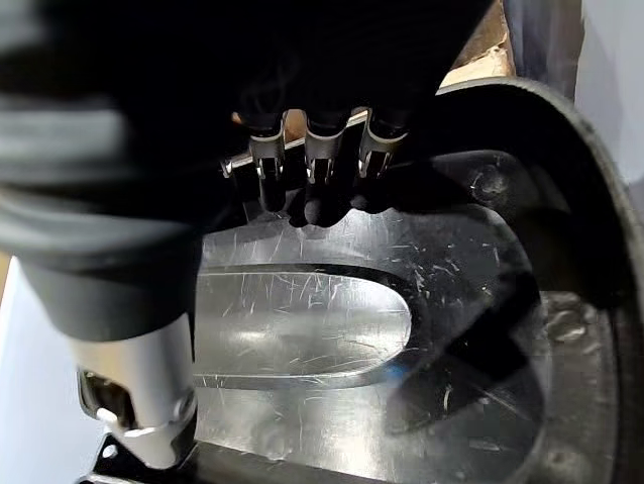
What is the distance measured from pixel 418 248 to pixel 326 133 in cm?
7.4

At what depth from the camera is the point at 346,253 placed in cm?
18.0

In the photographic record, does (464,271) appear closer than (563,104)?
No

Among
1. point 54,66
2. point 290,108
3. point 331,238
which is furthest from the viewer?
point 331,238

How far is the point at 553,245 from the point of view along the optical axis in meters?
0.13

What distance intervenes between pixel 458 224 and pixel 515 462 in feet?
0.32

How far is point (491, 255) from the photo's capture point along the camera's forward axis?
146 mm

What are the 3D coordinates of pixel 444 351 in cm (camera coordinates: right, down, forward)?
(5.3, 4.8, 14.0)

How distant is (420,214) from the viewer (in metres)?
0.17

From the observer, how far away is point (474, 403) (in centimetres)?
12.6

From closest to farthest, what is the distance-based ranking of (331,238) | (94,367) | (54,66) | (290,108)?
(54,66)
(94,367)
(290,108)
(331,238)

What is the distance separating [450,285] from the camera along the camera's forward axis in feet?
0.49

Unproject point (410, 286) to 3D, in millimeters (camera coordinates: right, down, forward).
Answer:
(44, 22, 159)

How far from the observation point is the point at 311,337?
174mm

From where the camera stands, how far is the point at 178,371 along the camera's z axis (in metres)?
0.07

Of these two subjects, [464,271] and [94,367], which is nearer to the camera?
[94,367]

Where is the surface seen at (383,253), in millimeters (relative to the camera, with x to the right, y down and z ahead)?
(32, 6, 171)

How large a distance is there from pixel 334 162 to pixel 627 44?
0.15m

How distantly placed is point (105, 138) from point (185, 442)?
8.1 centimetres

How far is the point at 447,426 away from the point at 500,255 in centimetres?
7.5

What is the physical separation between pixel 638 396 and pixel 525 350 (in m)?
0.04

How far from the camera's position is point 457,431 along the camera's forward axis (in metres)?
0.12

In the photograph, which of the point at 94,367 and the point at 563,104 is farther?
the point at 563,104
